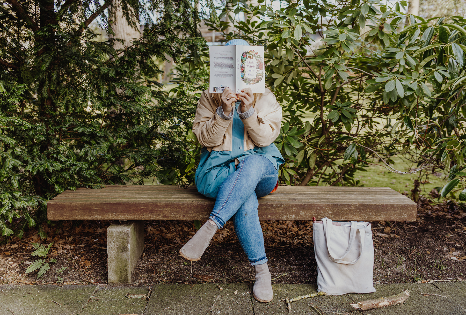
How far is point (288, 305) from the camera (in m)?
1.819
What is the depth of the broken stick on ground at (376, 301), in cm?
181.2
